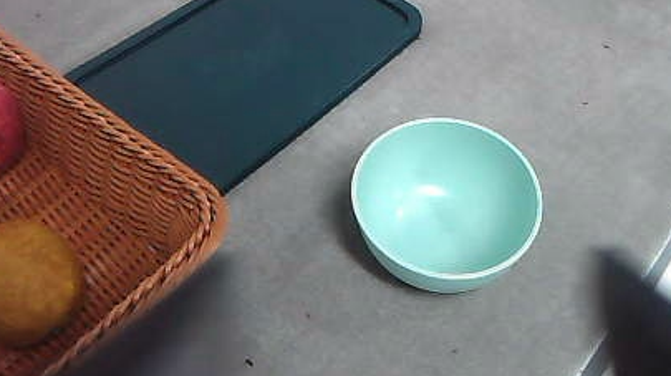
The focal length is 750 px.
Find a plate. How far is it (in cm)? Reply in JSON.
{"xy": [246, 58], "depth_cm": 60.5}
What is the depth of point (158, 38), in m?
0.611
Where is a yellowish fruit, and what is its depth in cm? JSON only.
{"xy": [24, 275], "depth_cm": 40.9}
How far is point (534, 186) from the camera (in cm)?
48.7
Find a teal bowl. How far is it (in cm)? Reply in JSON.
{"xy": [448, 204], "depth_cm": 52.0}
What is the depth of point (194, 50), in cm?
60.6
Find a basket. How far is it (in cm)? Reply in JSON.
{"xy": [106, 191], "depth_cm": 48.6}
